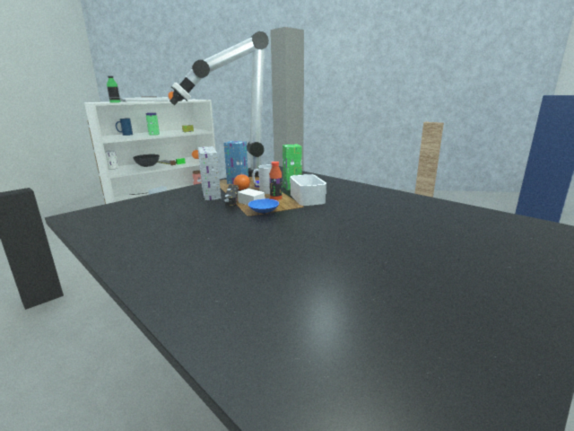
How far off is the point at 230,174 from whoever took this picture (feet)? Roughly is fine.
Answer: Looks like 5 feet.
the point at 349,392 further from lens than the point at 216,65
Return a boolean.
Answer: False
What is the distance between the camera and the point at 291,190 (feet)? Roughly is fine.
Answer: About 5 feet.
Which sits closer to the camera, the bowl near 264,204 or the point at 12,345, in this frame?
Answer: It looks like the bowl near 264,204 is nearer.
